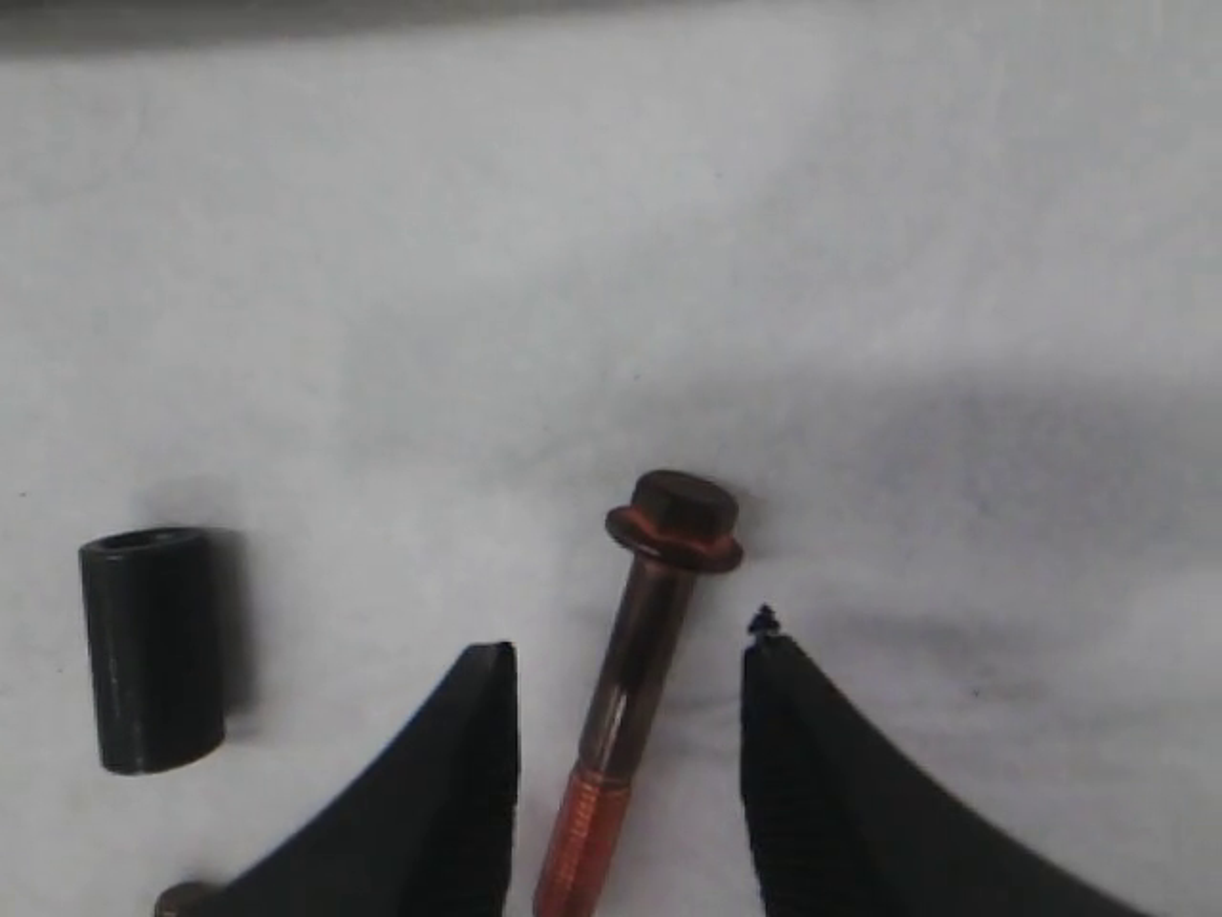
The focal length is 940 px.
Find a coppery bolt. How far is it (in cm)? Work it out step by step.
Location: (615, 726)
Edge pixels: (614, 855), (686, 474)
Span in the image = sqrt((686 - 614)^2 + (855 - 474)^2) = 388 px
Physical span ≈ 6.2 cm
Depth = focal length * physical span / span in the image = 940 * 6.2 / 388 = 15.0 cm
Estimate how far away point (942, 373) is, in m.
0.148
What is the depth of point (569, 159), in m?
0.150
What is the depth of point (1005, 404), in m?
0.147
